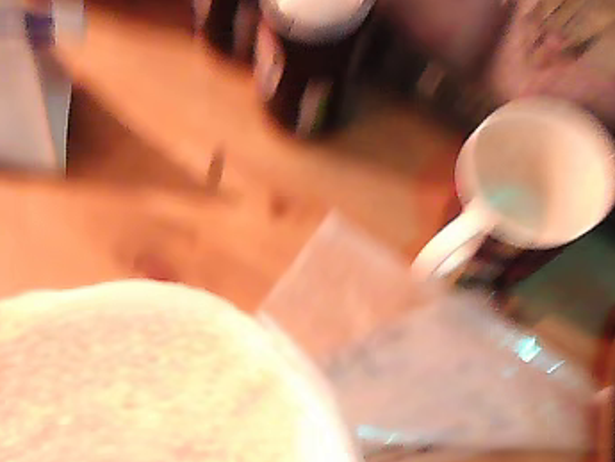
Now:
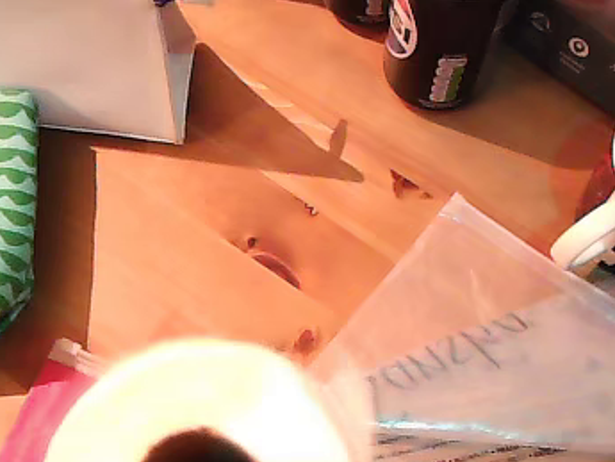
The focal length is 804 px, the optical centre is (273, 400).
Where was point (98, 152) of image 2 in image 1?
out of view
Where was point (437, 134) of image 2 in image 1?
[309, 161]
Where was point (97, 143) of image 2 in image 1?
out of view
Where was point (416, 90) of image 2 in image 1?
[286, 122]
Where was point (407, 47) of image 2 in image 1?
[274, 79]
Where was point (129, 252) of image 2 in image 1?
[15, 279]
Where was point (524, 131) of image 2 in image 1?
[388, 155]
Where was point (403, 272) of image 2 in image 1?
[284, 288]
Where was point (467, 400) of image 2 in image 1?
[350, 406]
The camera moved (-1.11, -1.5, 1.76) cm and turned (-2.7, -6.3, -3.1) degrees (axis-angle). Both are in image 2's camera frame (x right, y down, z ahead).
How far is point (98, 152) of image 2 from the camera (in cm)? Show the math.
Match in image 1: out of view, so can't triangulate
Depth by eye ≈ 49.7 cm
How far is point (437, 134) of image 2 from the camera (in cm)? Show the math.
Match in image 1: (309, 161)
Lens distortion: small
Without the rotation = (309, 161) rotated by (2.7, 6.3, 3.1) degrees = (414, 121)
Shift in x = 414 - 437 = -23 px
Pixels from centre = 414 - 273 = 141 px
Depth = (focal length × move right - pixels from centre × move ahead) / shift = (804 × (-1.11) - 141 × 1.76) / (-23) = (-892.44 - 248.16) / (-23) = -1140.6 / (-23) = 49.6 cm
